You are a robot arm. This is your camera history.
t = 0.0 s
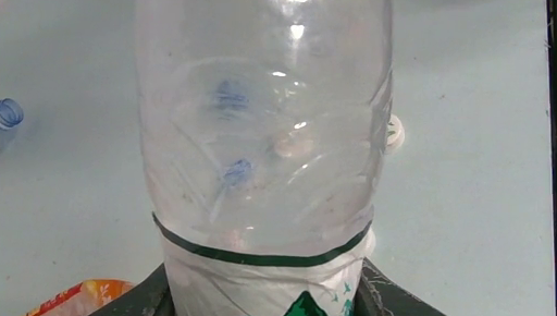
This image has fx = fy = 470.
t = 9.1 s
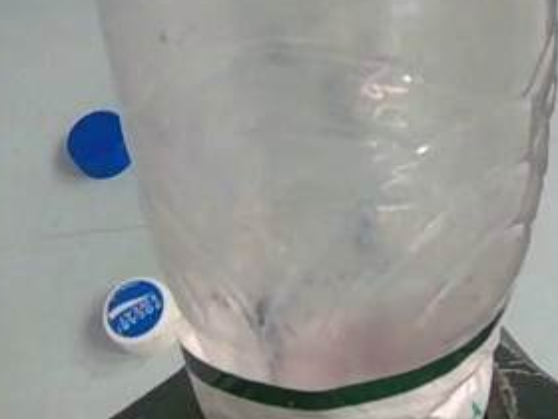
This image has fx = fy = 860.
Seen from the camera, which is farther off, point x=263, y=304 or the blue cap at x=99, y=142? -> blue cap at x=99, y=142
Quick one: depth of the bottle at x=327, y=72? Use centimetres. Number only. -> 7.7
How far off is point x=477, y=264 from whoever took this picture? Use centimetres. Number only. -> 8.4
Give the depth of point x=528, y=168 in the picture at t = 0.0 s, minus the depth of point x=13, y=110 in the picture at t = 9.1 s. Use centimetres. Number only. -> -13.3
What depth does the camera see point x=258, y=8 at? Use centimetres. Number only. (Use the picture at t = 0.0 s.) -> 8.1
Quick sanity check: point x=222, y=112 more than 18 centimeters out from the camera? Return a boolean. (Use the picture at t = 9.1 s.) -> false
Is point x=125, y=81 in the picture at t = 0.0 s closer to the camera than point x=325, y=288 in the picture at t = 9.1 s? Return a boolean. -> false
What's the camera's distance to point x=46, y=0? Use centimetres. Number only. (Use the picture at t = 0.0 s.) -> 66.4
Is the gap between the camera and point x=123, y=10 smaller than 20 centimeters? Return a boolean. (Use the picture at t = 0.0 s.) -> false
